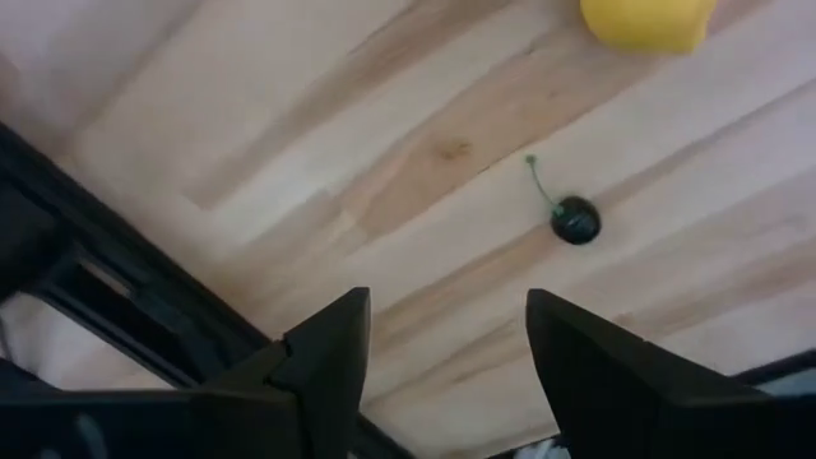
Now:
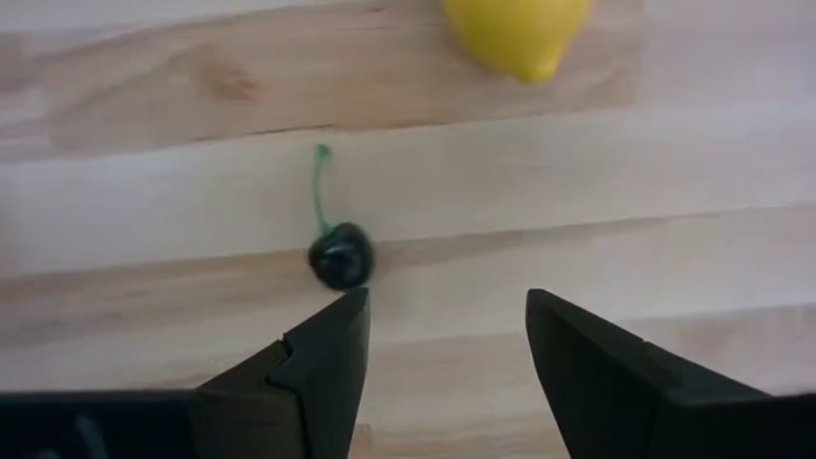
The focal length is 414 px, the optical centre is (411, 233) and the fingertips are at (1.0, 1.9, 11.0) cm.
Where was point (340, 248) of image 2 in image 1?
[577, 218]
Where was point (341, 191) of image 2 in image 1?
[554, 178]
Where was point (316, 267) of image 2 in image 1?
[563, 235]
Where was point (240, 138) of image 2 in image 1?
[474, 178]
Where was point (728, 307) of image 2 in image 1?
out of view
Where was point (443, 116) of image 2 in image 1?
[605, 96]
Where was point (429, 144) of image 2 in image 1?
[605, 116]
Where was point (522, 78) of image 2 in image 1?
[677, 49]
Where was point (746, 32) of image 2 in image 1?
out of view
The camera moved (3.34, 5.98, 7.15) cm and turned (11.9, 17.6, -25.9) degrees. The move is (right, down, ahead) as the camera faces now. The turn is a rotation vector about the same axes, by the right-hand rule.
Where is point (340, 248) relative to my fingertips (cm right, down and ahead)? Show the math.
Same point in image 1: (577, 218)
Lens distortion: small
Corrected for the turn = (577, 218) rotated by (-11.9, -17.6, 25.9) degrees = (420, 344)
Parallax in y = 344 − 248 = 96 px
Pixels from centre = 344 − 233 = 111 px
Depth = (focal length × move down − pixels from centre × move ahead) ÷ parallax = (414 × 5.98 − 111 × 7.15) ÷ 96 = (2475.72 − 793.65) ÷ 96 = 1682.07 ÷ 96 = 17.5 cm
Right of the camera = (x − centre x) × depth ÷ focal length = (340 − 411) × 17.5 ÷ 414 = -3.0 cm
Down from the camera = (y − centre y) × depth ÷ focal length = (248 − 233) × 17.5 ÷ 414 = 0.6 cm
Offset = (right, down, depth) − fingertips = (-3.0, 0.6, 17.5) − (1.0, 1.9, 11.0) = (-4.0, -1.3, 6.5) cm
Between the fingers? no
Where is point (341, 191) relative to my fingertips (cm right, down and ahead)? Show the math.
Same point in image 1: (554, 178)
Lens distortion: small
Corrected for the turn = (554, 178) rotated by (-11.9, -17.6, 25.9) degrees = (416, 300)
Parallax in y = 300 − 191 = 109 px
Pixels from centre = 300 − 233 = 67 px
Depth = (focal length × move down − pixels from centre × move ahead) ÷ parallax = (414 × 5.98 − 67 × 7.15) ÷ 109 = (2475.72 − 479.05) ÷ 109 = 1996.67 ÷ 109 = 18.3 cm
Right of the camera = (x − centre x) × depth ÷ focal length = (341 − 411) × 18.3 ÷ 414 = -3.1 cm
Down from the camera = (y − centre y) × depth ÷ focal length = (191 − 233) × 18.3 ÷ 414 = -1.9 cm
Offset = (right, down, depth) − fingertips = (-3.1, -1.9, 18.3) − (1.0, 1.9, 11.0) = (-4.1, -3.8, 7.3) cm
Between the fingers? no
